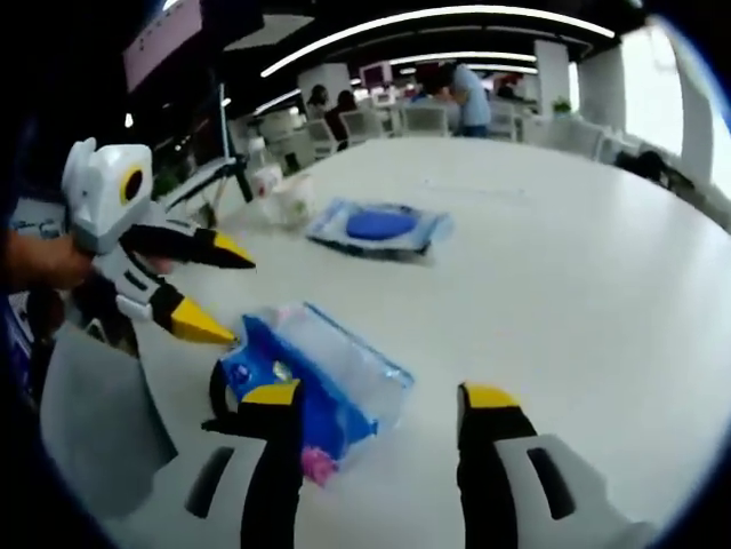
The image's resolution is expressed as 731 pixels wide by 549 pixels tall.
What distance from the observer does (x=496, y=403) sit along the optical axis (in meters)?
0.081

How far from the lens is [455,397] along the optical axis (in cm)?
15.7

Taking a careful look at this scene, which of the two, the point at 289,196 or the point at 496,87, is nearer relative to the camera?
the point at 289,196

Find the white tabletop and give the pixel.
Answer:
[593,262]

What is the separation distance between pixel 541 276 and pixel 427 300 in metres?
0.136

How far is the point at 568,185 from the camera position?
39.2cm

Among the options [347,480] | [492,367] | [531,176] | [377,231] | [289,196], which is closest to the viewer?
[347,480]

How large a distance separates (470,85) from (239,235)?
250.4 centimetres

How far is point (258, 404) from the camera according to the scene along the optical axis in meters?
0.080

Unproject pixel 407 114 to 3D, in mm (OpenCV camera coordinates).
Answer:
(326, -1710, 2104)

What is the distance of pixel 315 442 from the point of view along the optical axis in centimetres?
13.1

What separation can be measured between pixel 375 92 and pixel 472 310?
3.778m

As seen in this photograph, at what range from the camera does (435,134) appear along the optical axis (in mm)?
2124

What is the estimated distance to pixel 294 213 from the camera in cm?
38.5

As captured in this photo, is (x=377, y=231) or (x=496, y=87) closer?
(x=377, y=231)

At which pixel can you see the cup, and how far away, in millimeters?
[288,203], 371 millimeters

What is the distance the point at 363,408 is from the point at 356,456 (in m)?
0.048

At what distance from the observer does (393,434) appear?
14.5 centimetres

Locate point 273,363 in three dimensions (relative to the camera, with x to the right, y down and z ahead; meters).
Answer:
(-0.079, 0.065, 0.167)

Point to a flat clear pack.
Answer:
(380, 225)
